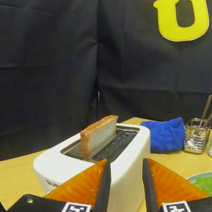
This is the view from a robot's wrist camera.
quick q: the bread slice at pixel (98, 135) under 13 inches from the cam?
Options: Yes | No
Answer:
Yes
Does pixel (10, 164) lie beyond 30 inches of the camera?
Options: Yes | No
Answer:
No
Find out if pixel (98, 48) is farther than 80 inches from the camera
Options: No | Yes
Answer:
No
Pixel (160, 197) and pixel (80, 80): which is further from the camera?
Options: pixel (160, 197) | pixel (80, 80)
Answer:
pixel (80, 80)
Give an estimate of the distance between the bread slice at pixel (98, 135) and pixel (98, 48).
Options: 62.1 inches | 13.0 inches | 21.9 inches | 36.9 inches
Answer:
36.9 inches
